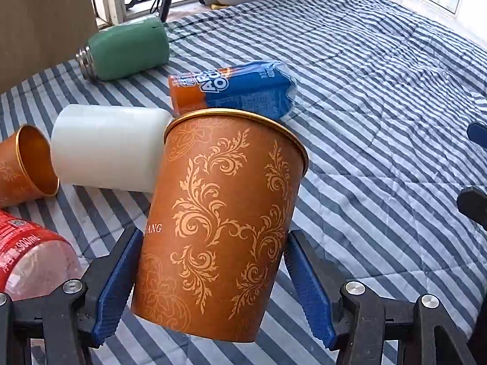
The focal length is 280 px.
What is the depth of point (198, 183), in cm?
9.9
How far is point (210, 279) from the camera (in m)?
0.084
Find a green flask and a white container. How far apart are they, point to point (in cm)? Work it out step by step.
Green flask: pixel (122, 50), depth ~ 32.6 cm
White container: pixel (104, 147), depth ~ 19.6 cm
Offset in the image plane ~ 13.8 cm
Depth offset = 32.6 - 19.6 = 13.0 cm
Straight-line distance = sqrt(offset in the image plane**2 + depth offset**2) = sqrt(13.8**2 + 13.0**2) = 19.0 cm
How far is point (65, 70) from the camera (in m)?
0.375
